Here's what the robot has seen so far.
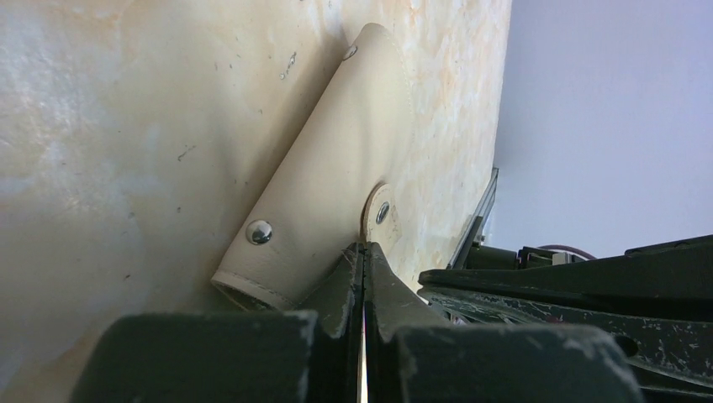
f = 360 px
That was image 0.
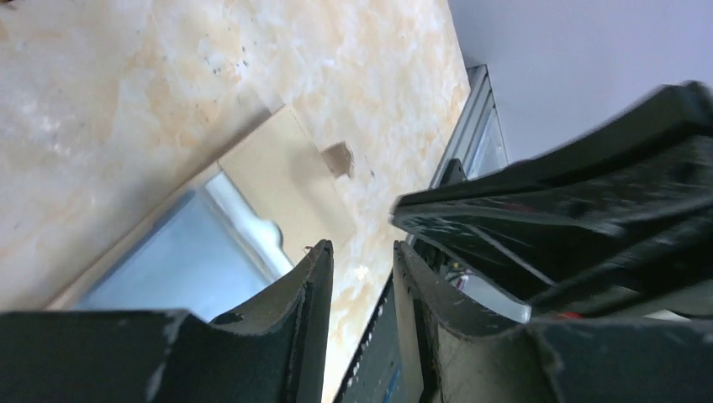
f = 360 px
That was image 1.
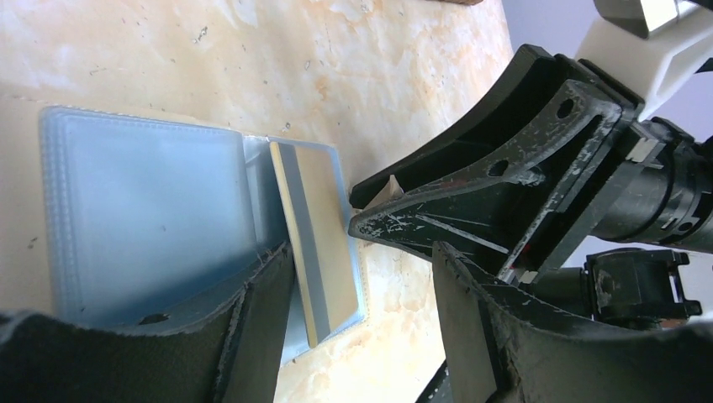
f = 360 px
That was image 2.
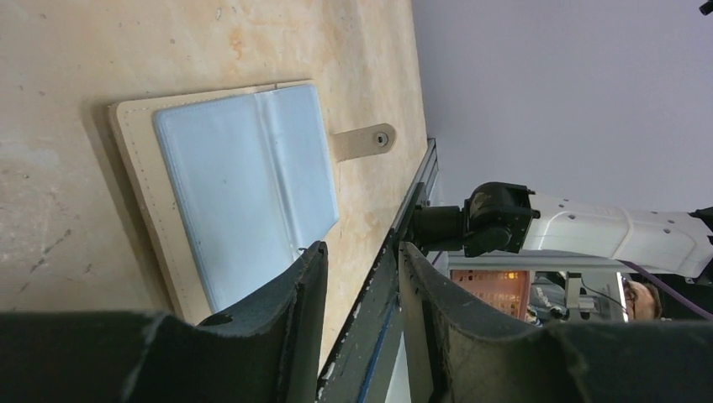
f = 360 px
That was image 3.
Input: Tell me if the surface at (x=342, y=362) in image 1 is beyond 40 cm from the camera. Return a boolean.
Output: false
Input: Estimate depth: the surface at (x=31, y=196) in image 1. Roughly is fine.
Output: Roughly 13 cm.
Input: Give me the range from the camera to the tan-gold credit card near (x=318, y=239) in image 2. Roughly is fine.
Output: Roughly 17 cm from the viewpoint.
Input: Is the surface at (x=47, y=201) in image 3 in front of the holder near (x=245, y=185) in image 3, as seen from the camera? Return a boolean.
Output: true
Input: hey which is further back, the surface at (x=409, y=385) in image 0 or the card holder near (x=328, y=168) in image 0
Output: The card holder near (x=328, y=168) in image 0 is the farther one.
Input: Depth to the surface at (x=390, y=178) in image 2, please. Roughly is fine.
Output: Depth: 20 cm.
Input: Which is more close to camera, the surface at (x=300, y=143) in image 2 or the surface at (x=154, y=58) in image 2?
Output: The surface at (x=154, y=58) in image 2, by the look of it.
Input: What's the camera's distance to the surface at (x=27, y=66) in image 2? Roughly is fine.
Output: The depth is 10 cm.
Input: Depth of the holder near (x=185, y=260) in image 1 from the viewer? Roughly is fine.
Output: Estimated at 17 cm.
